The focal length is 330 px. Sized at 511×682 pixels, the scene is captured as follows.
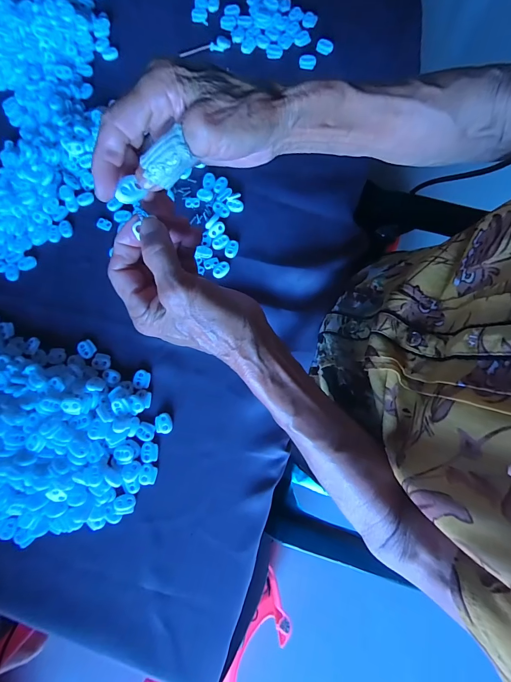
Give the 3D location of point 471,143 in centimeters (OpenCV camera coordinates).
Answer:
(18.7, -17.0, 28.3)

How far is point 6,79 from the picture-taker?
0.449 meters

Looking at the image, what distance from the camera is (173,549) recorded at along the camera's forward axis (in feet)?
1.144

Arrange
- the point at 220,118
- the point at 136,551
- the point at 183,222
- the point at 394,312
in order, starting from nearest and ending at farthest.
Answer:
the point at 220,118
the point at 183,222
the point at 394,312
the point at 136,551

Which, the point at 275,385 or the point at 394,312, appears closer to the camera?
the point at 275,385

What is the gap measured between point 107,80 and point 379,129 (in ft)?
1.379

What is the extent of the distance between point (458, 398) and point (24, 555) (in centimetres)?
44.0

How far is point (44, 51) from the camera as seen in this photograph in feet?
1.458

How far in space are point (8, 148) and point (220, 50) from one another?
314 millimetres

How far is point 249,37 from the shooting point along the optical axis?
454 mm

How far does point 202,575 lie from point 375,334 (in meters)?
0.303

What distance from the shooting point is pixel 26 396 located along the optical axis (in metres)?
0.358

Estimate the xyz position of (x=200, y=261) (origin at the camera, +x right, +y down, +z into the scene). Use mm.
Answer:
(-68, -98, 404)

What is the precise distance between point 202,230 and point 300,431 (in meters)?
0.283

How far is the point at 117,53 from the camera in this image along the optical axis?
0.462 m

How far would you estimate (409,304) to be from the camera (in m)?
0.304

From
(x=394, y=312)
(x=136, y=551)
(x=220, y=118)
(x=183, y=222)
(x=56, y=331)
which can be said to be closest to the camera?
(x=220, y=118)

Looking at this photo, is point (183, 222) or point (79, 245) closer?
point (183, 222)

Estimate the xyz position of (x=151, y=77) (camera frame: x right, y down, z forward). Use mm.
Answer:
(-57, -144, 179)

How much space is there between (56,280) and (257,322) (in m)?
0.308

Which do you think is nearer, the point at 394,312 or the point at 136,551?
the point at 394,312

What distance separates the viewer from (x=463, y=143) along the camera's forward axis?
11.08 inches

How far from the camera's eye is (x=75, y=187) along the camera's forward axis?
1.388 feet
